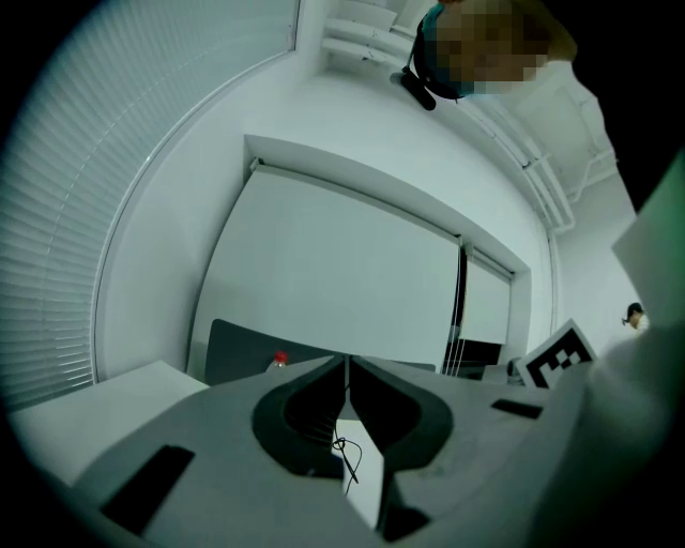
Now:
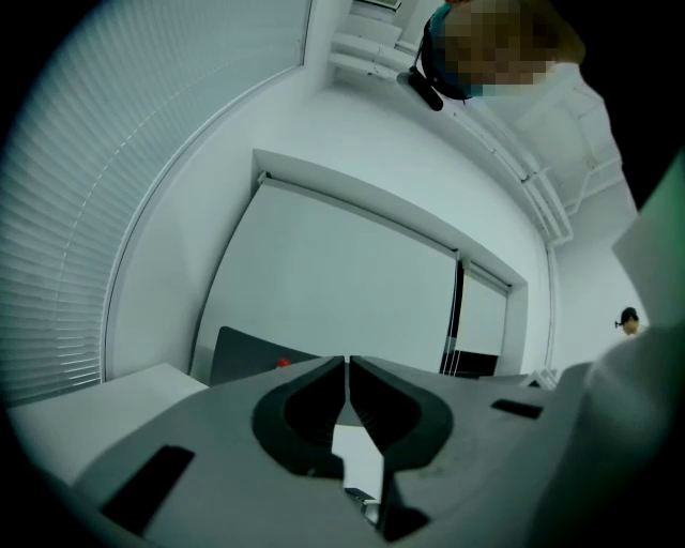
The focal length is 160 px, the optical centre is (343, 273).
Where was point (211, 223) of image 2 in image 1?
[202, 212]
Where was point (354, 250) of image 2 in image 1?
[353, 236]
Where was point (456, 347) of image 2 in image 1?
[460, 336]
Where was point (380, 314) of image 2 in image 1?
[382, 302]
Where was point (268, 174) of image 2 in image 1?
[260, 161]
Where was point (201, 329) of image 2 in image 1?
[196, 322]
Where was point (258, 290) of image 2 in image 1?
[253, 281]
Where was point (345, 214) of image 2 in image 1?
[342, 199]
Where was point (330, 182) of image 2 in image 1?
[326, 166]
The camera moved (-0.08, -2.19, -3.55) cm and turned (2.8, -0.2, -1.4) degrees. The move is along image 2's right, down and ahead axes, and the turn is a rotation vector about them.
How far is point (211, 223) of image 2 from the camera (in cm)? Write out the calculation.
In image 1: (202, 212)
Lens distortion: too large to triangulate
Estimated depth ~ 52.3 cm
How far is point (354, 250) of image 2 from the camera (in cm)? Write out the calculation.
In image 1: (353, 236)
Lens distortion: small
Without the rotation = (353, 236) rotated by (-2.8, 0.2, 1.4) degrees = (354, 244)
Parallax in y = 244 - 250 = -6 px, too small to triangulate
Estimated depth ~ 75.1 cm
